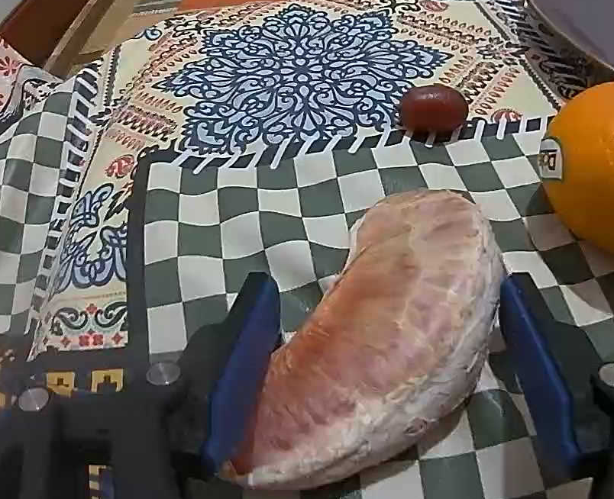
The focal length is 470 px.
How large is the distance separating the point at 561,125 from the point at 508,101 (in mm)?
71

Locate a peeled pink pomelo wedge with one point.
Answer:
(391, 344)

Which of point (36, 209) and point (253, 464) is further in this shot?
point (36, 209)

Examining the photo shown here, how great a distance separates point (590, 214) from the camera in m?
0.11

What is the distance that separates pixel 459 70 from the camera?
20.2cm

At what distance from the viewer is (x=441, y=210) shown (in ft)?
0.40

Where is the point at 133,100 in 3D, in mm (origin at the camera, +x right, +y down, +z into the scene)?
(-88, -69, 213)

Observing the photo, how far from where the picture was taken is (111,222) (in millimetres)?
161

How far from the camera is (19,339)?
155 mm

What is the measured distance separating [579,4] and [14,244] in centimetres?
32.5

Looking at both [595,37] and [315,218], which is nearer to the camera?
[315,218]

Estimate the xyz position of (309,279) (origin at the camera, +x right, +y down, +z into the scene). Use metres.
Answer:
(0.001, 0.009, 0.140)

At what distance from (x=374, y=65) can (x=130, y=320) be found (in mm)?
155

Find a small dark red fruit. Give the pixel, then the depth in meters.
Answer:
(433, 109), 0.168 meters

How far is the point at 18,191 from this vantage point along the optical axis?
0.19 m

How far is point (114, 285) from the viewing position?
0.485 ft

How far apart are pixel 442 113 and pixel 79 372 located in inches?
6.23

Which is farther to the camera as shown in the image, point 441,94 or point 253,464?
point 441,94

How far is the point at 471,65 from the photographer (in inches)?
8.04
